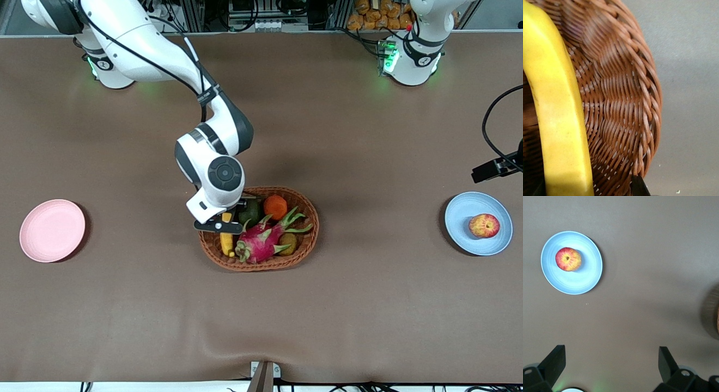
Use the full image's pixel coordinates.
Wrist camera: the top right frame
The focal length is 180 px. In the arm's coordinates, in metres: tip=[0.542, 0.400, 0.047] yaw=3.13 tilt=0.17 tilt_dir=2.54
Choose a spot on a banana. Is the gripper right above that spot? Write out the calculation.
Banana: pixel (558, 124)
Where the gripper would land: (589, 182)
Offset right in the picture ≈ -0.023 m
Offset up in the picture ≈ 0.059 m
Picture right, in the arm's axes = (cos(yaw), sin(yaw)) = (cos(3.13), sin(3.13)) = (-1.000, 0.012)
Picture up, in the arm's axes = (-sin(yaw), cos(yaw)) = (-0.012, -1.000)
Move = offset right × picture right + offset up × picture up = -0.023 × (-1.000, 0.012) + 0.059 × (-0.012, -1.000) = (0.022, -0.059) m
Target = tip + move = (0.542, 0.400) + (0.022, -0.059) = (0.564, 0.341) m
Distance to move = √(0.022² + (-0.059)²) = 0.063 m
Lined up (within 0.02 m)? 0.063 ≥ 0.02, so no
